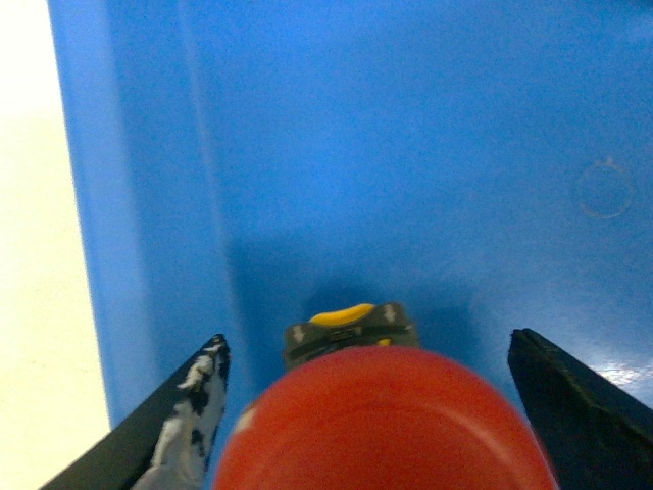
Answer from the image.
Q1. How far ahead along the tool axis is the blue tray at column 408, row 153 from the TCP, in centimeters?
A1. Approximately 4.0 cm.

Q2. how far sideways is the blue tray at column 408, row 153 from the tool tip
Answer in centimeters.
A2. Maybe 1.2 cm right.

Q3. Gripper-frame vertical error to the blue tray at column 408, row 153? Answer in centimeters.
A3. Shift 3.6 cm up.

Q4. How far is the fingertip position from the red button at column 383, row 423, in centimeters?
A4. approx 4.2 cm

